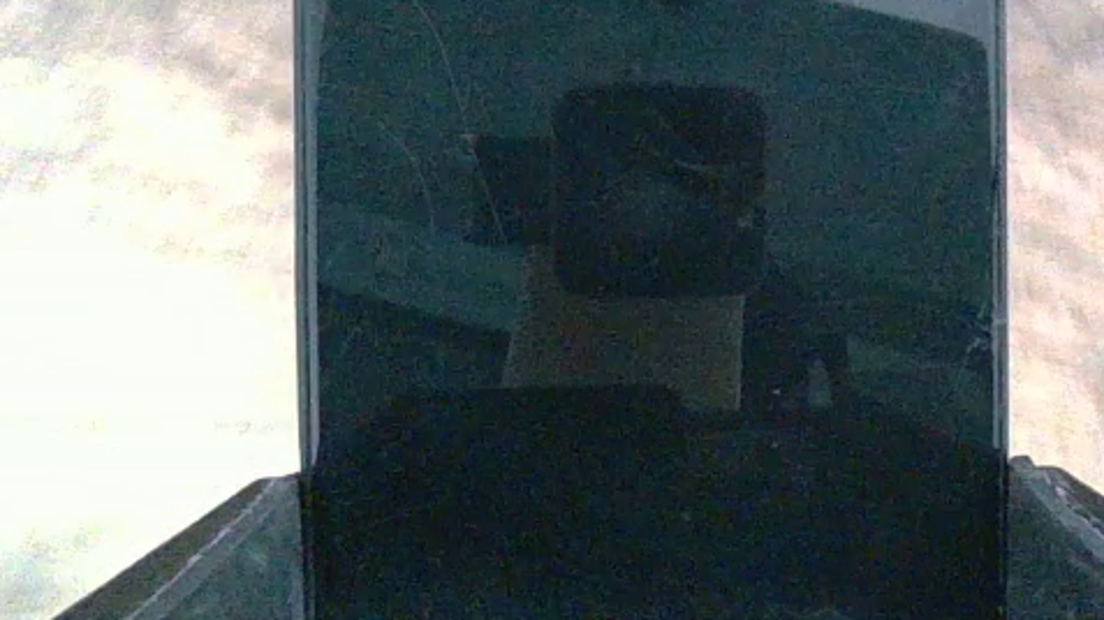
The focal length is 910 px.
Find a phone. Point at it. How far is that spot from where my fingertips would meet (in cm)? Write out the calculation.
Where the fingertips would meet: pixel (658, 527), depth ≈ 9.5 cm
Phone: pixel (651, 107), depth ≈ 8.9 cm
Forward = object depth - fingertip depth = 8.9 - 9.5 = -0.6 cm
Right of the fingertips ≈ -0.1 cm
Down from the fingertips ≈ -4.3 cm
Distance = √(forward² + right² + down²) = √((-0.6)² + (-0.1)² + (-4.3)²) = 4.3 cm
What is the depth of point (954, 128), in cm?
8.8
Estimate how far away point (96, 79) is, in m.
0.156
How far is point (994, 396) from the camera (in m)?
0.089
